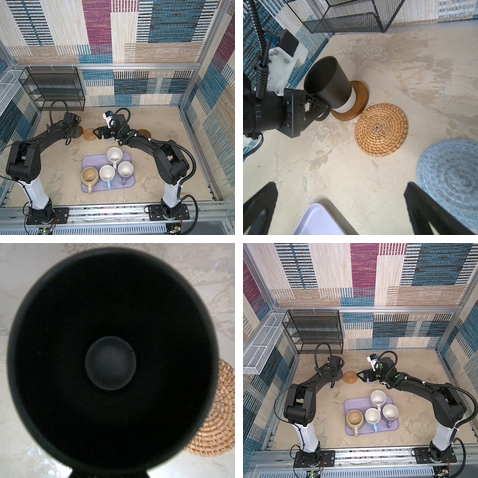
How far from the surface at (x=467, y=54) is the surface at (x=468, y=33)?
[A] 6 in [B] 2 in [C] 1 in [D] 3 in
B
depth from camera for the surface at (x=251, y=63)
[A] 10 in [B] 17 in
B
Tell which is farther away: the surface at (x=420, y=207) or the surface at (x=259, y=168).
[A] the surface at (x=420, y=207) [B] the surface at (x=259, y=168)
B
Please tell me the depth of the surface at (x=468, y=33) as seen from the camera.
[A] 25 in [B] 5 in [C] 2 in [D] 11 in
D
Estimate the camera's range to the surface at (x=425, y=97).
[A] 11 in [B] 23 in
A
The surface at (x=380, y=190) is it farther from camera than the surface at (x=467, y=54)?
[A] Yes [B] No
B
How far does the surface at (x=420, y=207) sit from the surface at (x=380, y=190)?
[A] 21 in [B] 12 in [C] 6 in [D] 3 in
C
